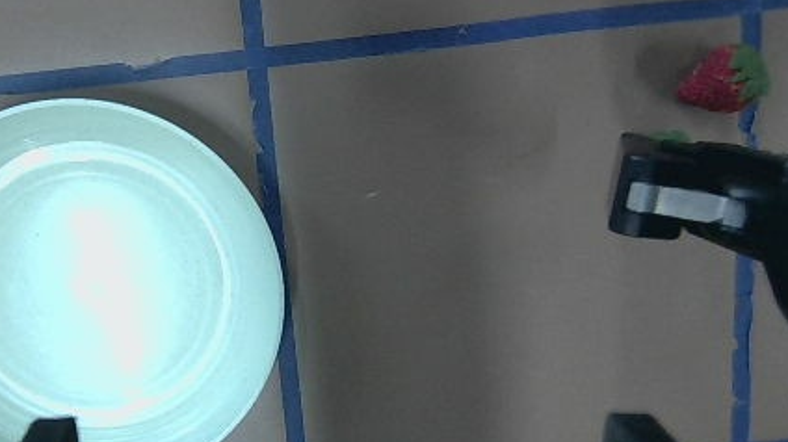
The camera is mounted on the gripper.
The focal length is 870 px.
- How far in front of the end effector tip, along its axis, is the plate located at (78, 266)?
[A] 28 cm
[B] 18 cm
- A
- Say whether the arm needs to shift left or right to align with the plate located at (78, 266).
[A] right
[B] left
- B
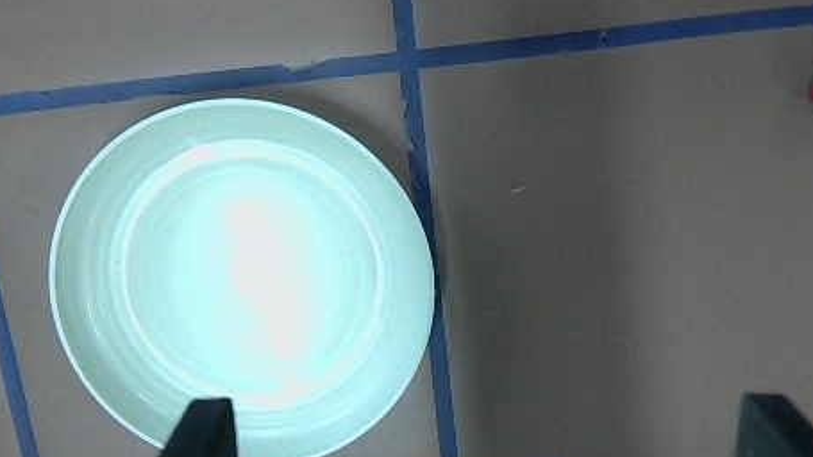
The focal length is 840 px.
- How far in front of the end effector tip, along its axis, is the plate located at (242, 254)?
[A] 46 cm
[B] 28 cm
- B
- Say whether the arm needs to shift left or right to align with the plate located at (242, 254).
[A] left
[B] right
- A
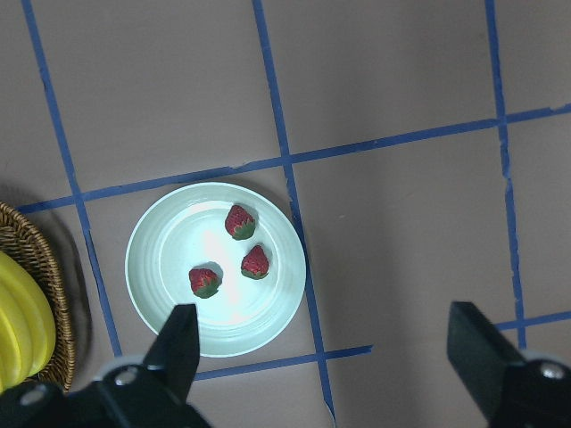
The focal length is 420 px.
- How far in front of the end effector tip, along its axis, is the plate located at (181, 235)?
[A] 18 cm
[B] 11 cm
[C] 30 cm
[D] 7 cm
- C
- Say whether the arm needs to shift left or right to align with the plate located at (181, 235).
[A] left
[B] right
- A
